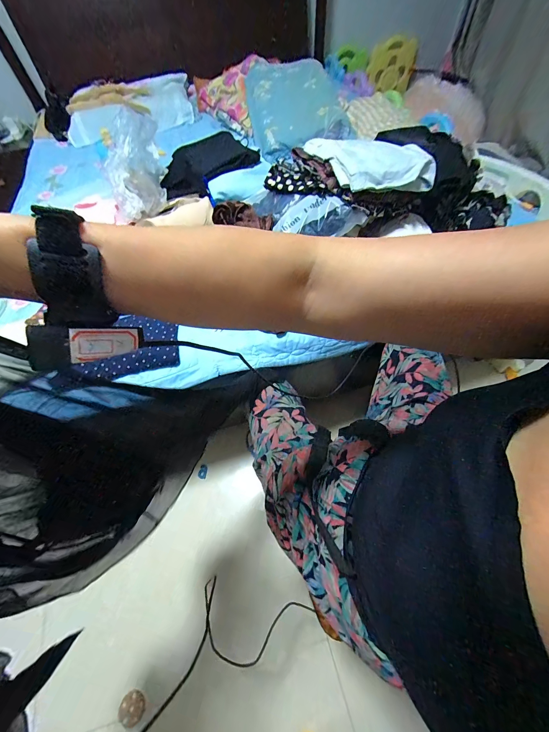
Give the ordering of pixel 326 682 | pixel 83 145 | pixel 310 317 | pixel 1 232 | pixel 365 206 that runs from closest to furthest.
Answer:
1. pixel 1 232
2. pixel 310 317
3. pixel 365 206
4. pixel 326 682
5. pixel 83 145

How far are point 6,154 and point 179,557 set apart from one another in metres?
2.515

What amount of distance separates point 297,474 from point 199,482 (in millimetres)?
674

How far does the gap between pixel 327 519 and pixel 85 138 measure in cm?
209.9

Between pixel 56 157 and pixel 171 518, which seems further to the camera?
pixel 56 157

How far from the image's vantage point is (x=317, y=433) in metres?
0.563

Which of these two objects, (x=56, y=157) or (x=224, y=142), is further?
(x=56, y=157)

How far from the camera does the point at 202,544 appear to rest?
0.942 meters

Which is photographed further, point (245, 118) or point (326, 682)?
point (245, 118)

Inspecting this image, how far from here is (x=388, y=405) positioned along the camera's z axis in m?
0.636

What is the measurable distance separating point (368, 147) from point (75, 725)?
1604 millimetres

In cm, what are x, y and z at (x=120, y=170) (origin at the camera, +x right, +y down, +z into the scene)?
(-41.2, -52.5, 74.8)

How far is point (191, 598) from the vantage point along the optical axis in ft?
2.795

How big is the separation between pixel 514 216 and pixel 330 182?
0.693 m

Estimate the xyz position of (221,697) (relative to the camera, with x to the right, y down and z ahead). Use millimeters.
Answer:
(-145, 911, 766)

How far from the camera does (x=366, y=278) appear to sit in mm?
205

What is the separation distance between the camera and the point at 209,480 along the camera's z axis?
3.397 feet

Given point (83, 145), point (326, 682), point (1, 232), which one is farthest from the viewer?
point (83, 145)

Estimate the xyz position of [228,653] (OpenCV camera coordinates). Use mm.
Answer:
(-131, 820, 796)

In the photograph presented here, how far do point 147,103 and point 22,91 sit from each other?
83.4cm

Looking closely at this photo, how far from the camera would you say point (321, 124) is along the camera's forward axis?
1.193 m

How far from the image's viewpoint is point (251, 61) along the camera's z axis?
1.452 metres

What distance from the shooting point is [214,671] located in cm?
79.2
